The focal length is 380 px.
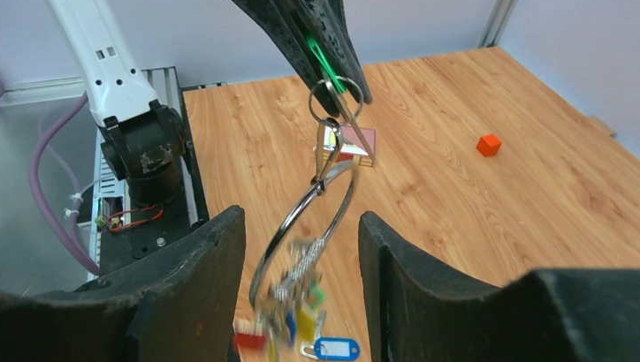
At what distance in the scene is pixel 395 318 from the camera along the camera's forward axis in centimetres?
7.8

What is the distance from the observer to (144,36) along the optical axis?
0.658 metres

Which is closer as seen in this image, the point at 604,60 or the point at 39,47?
the point at 39,47

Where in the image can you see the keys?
(292, 318)

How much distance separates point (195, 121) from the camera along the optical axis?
0.621 m

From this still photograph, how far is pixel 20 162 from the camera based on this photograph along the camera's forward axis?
535 mm

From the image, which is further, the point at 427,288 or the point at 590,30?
the point at 590,30

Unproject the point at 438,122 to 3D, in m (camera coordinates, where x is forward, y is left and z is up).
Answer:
(0.669, -0.210, 0.104)

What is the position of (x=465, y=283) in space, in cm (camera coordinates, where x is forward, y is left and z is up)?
(7.6, -2.9, -2.0)

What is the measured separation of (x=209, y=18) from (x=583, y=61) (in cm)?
70.6

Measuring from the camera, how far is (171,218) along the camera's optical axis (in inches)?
19.07

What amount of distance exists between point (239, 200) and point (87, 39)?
26.0cm

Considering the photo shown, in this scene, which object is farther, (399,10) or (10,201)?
(399,10)

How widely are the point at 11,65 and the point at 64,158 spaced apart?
0.224 meters

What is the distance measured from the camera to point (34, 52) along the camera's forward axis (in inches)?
24.09

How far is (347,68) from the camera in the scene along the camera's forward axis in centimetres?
12.1

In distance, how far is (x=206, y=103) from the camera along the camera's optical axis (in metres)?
0.653

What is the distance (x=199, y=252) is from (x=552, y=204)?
59.9cm
